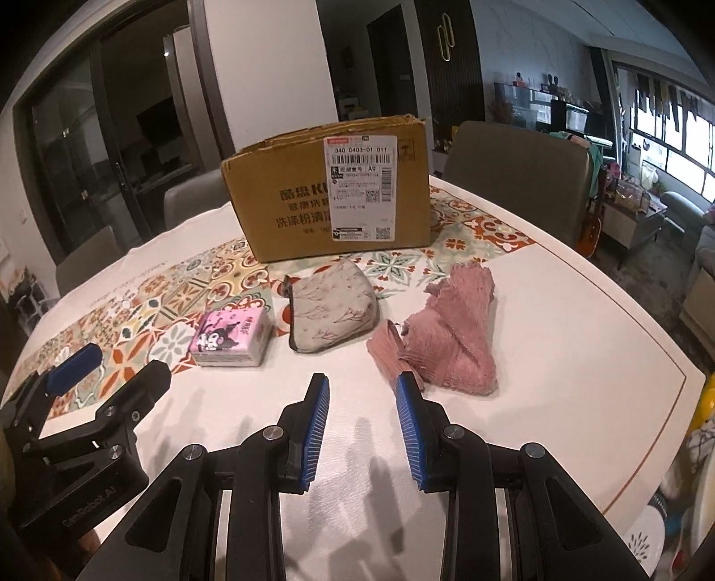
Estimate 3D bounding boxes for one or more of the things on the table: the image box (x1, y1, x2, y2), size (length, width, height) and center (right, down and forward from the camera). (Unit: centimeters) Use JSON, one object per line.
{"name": "pink cloth", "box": [398, 262, 496, 395], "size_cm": [10.2, 6.5, 6.1], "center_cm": [7.2, 1.9, 19.4]}

